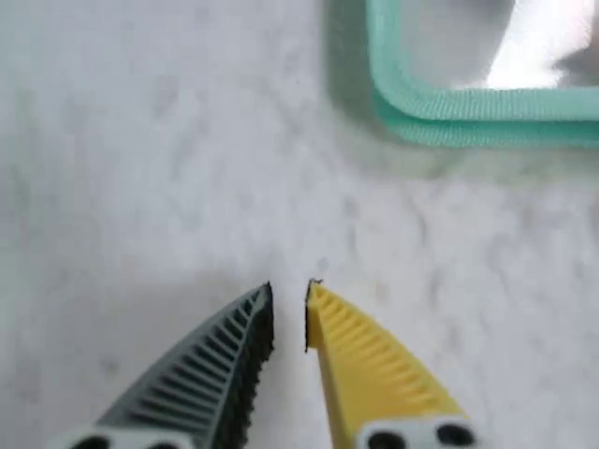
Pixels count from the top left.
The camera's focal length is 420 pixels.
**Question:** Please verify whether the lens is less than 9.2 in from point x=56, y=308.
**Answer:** yes

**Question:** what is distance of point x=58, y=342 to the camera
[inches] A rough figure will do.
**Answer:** about 6 in

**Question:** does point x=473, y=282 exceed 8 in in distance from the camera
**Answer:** no

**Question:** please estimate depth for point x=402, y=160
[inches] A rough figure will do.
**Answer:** about 6 in

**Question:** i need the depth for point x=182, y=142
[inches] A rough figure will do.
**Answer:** about 7 in

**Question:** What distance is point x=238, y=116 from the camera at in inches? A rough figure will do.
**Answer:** about 7 in

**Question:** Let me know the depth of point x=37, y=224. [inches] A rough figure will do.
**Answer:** about 6 in

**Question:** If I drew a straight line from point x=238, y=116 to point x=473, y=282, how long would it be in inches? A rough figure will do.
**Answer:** about 4 in

